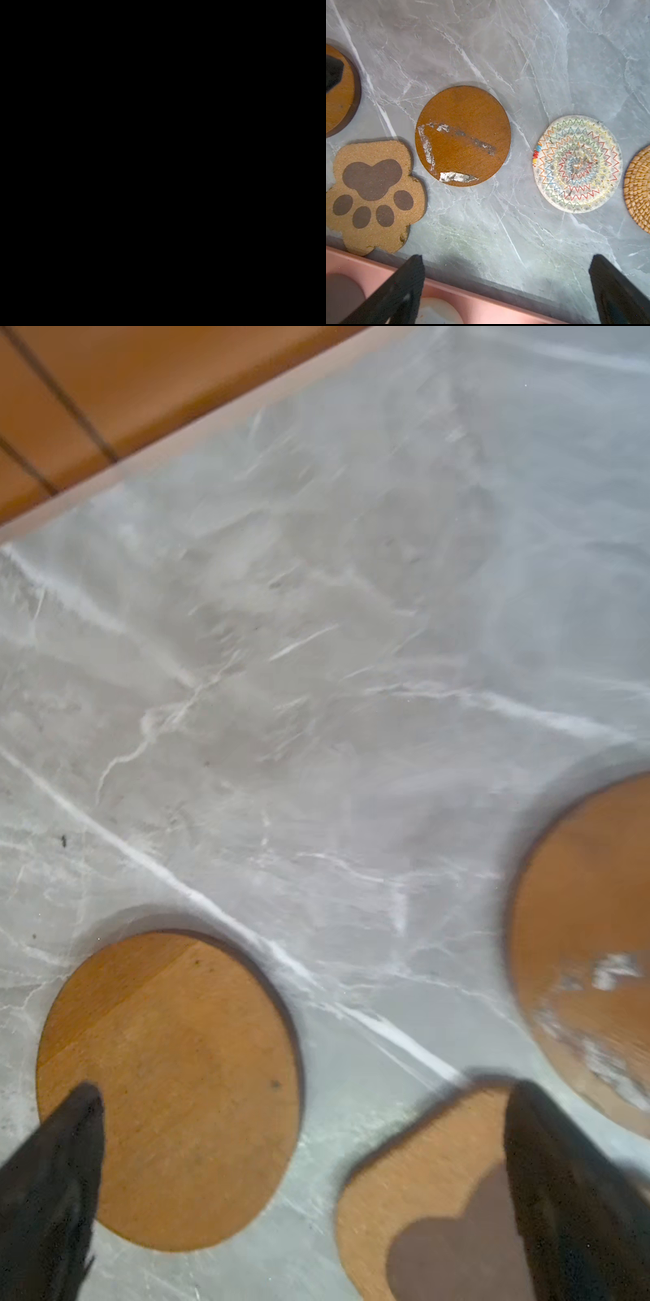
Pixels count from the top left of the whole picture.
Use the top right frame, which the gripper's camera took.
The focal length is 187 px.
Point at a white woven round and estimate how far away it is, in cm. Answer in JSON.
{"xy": [576, 163], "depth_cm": 21.7}
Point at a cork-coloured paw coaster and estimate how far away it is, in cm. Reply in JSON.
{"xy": [373, 195], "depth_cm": 21.6}
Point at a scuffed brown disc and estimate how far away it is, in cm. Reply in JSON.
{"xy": [463, 134], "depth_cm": 21.4}
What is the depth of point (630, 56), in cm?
23.1
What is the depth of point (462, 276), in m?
0.216
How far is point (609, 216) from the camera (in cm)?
22.0
